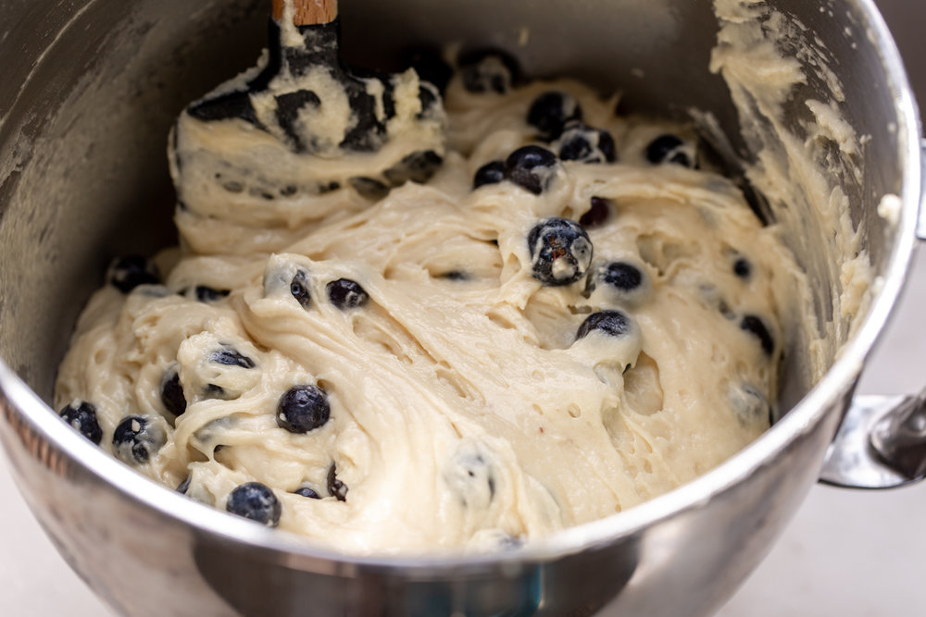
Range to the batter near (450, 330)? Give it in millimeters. Approx. 341 millimeters.
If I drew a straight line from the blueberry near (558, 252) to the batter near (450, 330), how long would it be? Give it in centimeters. Approx. 3.1 centimeters.
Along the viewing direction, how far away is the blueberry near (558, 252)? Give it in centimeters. Approx. 34.0 centimeters.
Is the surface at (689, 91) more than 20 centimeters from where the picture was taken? Yes.
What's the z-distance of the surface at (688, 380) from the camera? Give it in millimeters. Approx. 343 millimeters.
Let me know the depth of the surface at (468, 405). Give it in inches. Approx. 12.9 inches.
